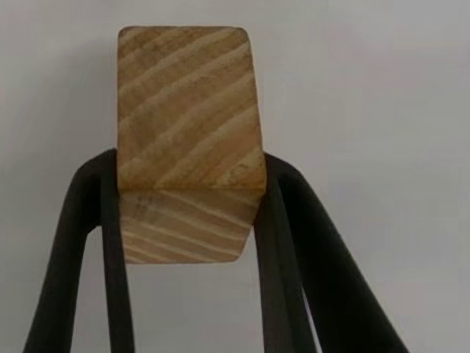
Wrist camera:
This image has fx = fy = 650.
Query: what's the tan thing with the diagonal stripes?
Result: It's a block of wood with visible grain.
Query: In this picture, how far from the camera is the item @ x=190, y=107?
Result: 0.120 metres.
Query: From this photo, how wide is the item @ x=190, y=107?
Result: 0.026 metres.
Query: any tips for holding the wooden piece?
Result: Grip it firmly on opposite flat sides.
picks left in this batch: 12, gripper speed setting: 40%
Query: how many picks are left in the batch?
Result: 12 picks
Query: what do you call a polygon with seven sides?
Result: A seven-sided polygon is called a heptagon.
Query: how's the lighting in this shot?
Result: It's fairly dim and soft, with a dull grey cast over the background.
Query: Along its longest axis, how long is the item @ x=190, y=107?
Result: 0.048 metres.
